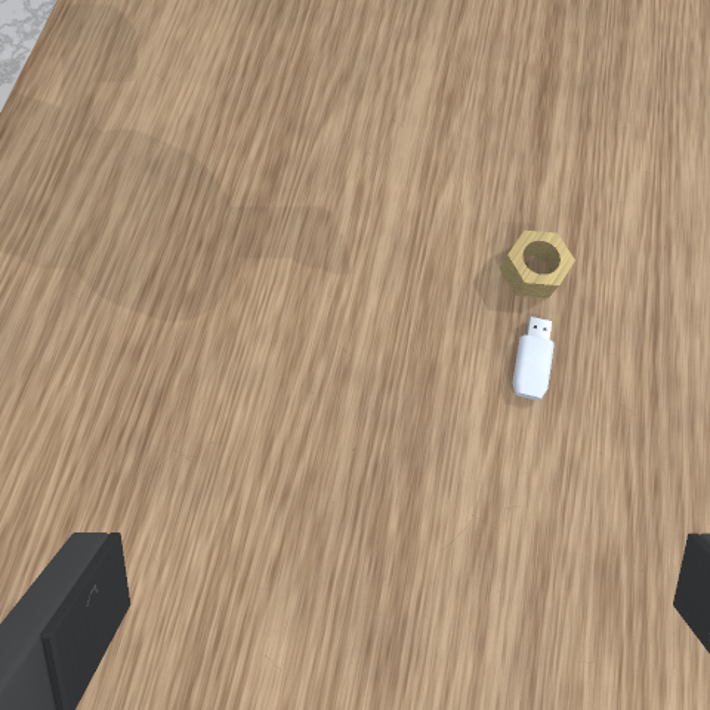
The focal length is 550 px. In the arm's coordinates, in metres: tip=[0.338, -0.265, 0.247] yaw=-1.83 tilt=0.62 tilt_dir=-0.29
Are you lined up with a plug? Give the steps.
Plug: pixel (534, 360)
Where the gripper would land, going straight down: (366, 547)
Gap right in the picture: about 0.089 m
Gap up in the picture: about 0.093 m
Picture right, in the arm's axes = (cos(yaw), sin(yaw)) = (cos(-1.83), sin(-1.83)) = (-0.256, -0.967)
Picture up, in the arm's axes = (-sin(yaw), cos(yaw)) = (0.967, -0.256)
Move = gap right * picture right + gap up * picture up = 0.089 * (-0.256, -0.967) + 0.093 * (0.967, -0.256) = (0.067, -0.110) m
Goal = tip + move = (0.338, -0.265) + (0.067, -0.110) = (0.405, -0.375) m
Length of the move = sqrt(0.067^2 + (-0.110)^2) = 0.129 m
Lined up (within 0.02 m)? 0.129 >= 0.02, so no
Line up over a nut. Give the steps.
Nut: pixel (543, 250)
Where the gripper would land, going straight down: (366, 547)
Gap right in the picture: about 0.101 m
Gap up in the picture: about 0.158 m
Picture right, in the arm's axes = (cos(yaw), sin(yaw)) = (cos(-1.83), sin(-1.83)) = (-0.256, -0.967)
Picture up, in the arm's axes = (-sin(yaw), cos(yaw)) = (0.967, -0.256)
Move = gap right * picture right + gap up * picture up = 0.101 * (-0.256, -0.967) + 0.158 * (0.967, -0.256) = (0.127, -0.138) m
Goal = tip + move = (0.338, -0.265) + (0.127, -0.138) = (0.465, -0.403) m
Length of the move = sqrt(0.127^2 + (-0.138)^2) = 0.188 m
Lined up before moving (within 0.02 m)? 0.188 >= 0.02, so no
